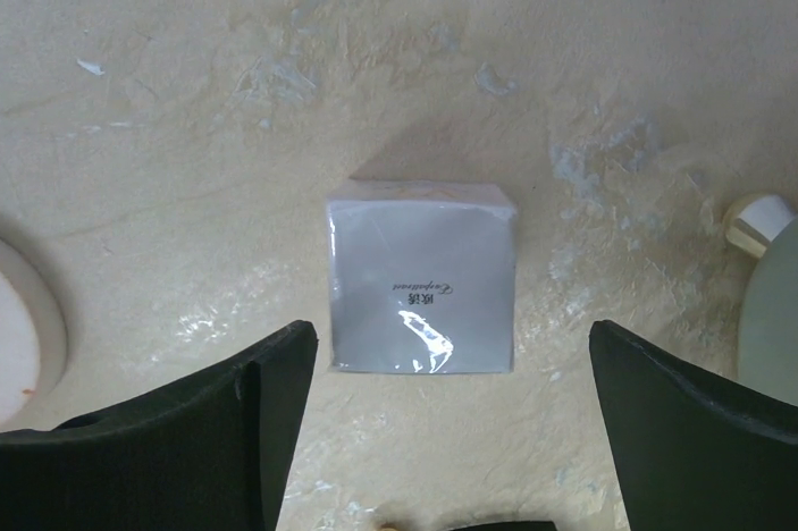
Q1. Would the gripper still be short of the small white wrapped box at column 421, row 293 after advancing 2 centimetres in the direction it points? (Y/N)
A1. N.

